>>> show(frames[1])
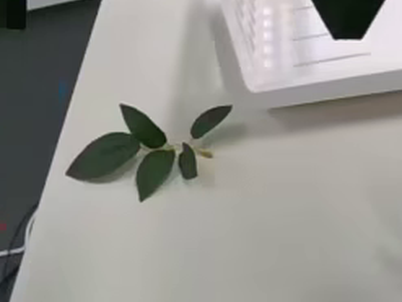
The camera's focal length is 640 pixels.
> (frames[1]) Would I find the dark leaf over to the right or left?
Left
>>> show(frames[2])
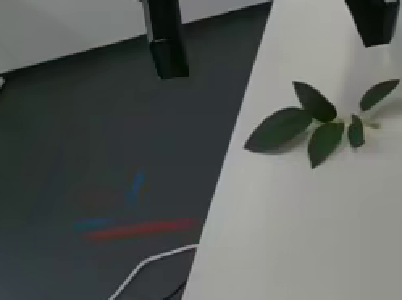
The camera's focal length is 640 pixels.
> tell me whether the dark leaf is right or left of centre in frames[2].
Right
